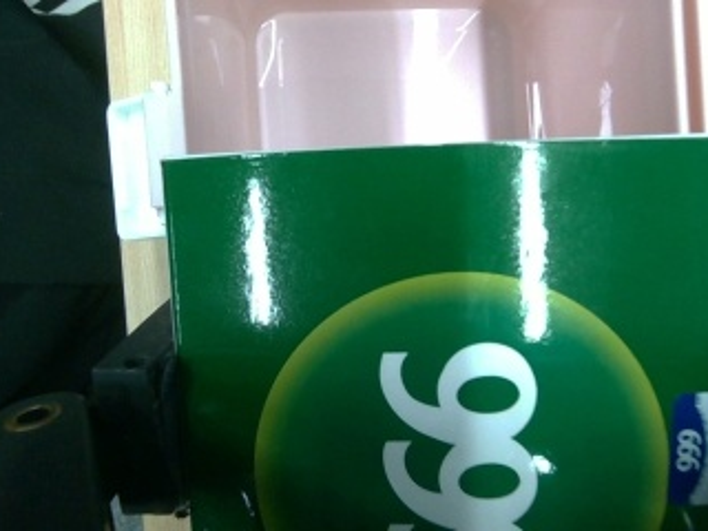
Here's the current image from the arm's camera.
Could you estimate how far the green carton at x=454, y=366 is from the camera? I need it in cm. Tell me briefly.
In this image, the depth of the green carton at x=454, y=366 is roughly 6.7 cm.
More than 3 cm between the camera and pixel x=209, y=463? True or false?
True
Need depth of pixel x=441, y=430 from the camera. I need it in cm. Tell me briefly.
Measured from the camera, pixel x=441, y=430 is 6.8 cm away.
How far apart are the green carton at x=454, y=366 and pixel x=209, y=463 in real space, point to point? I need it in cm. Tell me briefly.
The straight-line distance between the green carton at x=454, y=366 and pixel x=209, y=463 is 4.0 cm.
